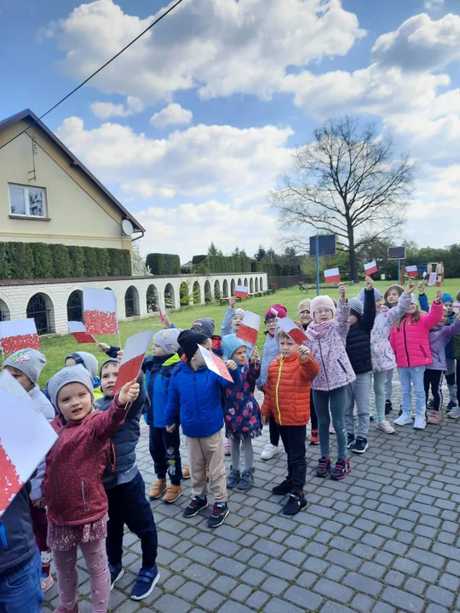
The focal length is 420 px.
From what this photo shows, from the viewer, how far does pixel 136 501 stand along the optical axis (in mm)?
2828

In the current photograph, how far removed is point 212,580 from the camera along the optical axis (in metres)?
2.97

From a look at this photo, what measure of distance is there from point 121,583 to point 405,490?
106 inches

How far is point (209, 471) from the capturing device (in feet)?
13.0

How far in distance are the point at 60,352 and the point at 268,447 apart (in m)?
8.16

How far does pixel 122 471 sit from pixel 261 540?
1392 millimetres

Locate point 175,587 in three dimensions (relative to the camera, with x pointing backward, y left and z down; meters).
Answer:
(-2.92, 0.38, 1.96)

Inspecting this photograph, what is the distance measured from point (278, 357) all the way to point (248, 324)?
0.58m

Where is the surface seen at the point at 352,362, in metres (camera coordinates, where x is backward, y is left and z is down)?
(-4.95, -1.44, 0.66)

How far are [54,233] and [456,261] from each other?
38079 millimetres

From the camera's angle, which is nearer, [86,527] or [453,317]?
[86,527]

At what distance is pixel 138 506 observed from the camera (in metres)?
2.83

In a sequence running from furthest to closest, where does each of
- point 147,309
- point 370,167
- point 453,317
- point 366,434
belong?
point 370,167, point 147,309, point 453,317, point 366,434

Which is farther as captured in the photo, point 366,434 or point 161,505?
point 366,434

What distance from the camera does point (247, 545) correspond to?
334 centimetres

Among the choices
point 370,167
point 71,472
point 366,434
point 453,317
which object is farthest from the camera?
point 370,167

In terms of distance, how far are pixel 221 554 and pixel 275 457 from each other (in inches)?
71.9

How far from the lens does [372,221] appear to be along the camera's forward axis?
1631 inches

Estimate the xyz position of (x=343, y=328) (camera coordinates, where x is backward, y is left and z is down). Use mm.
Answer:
(-4352, -1179, 225)

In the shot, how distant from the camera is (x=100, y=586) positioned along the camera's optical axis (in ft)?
8.39

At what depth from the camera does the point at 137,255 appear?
2984 cm

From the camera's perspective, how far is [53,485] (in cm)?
240

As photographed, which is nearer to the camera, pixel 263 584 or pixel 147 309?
pixel 263 584
